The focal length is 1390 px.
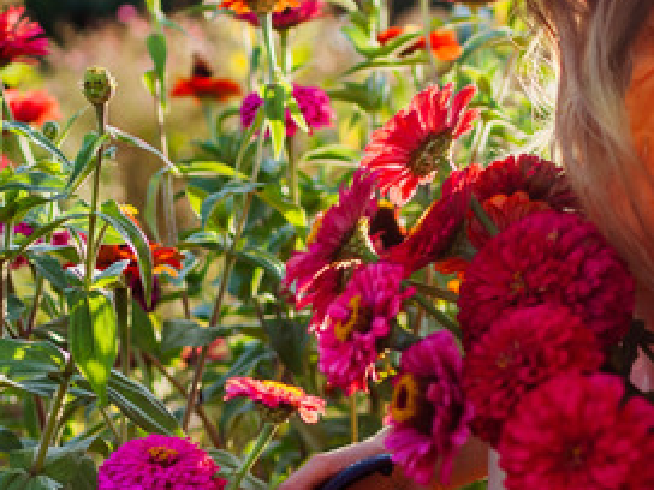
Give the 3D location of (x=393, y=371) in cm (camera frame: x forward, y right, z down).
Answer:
(107, 5, 10)

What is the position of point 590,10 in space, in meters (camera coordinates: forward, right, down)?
(0.96, 0.18, -0.16)

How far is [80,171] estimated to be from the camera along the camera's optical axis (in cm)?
113

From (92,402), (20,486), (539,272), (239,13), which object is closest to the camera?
(539,272)

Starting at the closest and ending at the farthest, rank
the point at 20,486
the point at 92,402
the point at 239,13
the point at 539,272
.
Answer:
the point at 539,272 → the point at 20,486 → the point at 92,402 → the point at 239,13

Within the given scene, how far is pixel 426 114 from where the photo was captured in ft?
3.77

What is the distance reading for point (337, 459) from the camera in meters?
1.19

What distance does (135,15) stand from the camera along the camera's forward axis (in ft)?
9.20

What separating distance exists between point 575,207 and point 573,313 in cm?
18

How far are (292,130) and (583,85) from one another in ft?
1.92

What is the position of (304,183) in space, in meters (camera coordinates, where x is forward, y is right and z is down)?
(1.60, -0.03, -0.07)

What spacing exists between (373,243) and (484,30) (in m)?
0.56

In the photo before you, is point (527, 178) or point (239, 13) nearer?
point (527, 178)

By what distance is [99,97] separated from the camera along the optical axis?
1.16 metres

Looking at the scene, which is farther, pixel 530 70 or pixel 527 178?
pixel 530 70

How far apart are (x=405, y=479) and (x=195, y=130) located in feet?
11.8

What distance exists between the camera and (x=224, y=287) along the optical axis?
1.49m

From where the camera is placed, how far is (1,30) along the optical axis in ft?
4.52

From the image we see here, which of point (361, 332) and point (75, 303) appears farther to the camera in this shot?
point (75, 303)

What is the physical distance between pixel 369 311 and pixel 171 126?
3.77m

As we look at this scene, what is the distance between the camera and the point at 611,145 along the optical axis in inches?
35.8

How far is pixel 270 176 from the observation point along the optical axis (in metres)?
1.58

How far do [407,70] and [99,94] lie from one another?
33.2 inches
